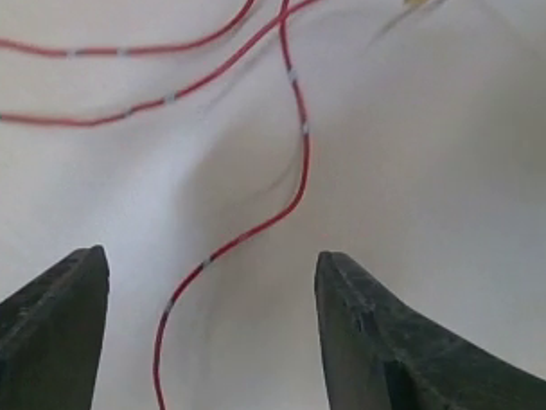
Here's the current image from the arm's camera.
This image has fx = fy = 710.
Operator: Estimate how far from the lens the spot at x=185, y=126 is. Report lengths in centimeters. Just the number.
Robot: 19.1
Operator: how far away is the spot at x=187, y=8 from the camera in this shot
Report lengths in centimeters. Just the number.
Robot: 18.6
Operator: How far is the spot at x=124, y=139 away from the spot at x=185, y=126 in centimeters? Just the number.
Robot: 1.8
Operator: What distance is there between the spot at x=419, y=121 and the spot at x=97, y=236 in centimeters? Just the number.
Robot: 9.4
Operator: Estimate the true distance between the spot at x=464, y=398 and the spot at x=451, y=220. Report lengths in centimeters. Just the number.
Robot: 12.1
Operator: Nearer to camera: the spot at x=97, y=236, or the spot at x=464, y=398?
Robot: spot at x=464, y=398
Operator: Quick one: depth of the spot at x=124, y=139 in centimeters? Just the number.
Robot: 19.3
